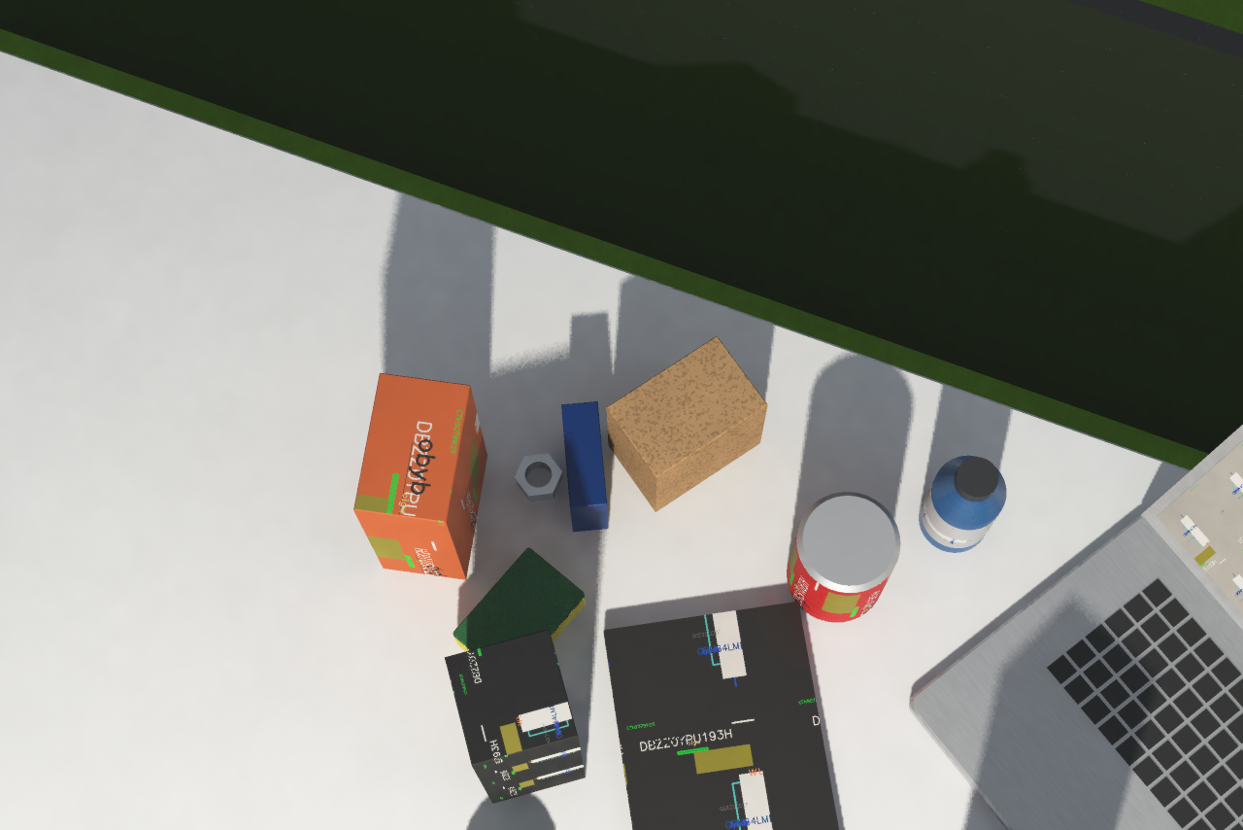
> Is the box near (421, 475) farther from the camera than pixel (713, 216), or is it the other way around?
pixel (713, 216)
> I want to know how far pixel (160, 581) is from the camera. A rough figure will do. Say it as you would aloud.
one hundred fifty-four centimetres
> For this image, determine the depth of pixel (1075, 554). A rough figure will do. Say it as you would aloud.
one hundred fifty-four centimetres
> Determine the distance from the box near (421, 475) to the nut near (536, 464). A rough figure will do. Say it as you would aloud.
eighteen centimetres
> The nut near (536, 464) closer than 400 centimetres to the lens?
yes
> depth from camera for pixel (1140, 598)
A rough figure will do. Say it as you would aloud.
one hundred fifty-two centimetres
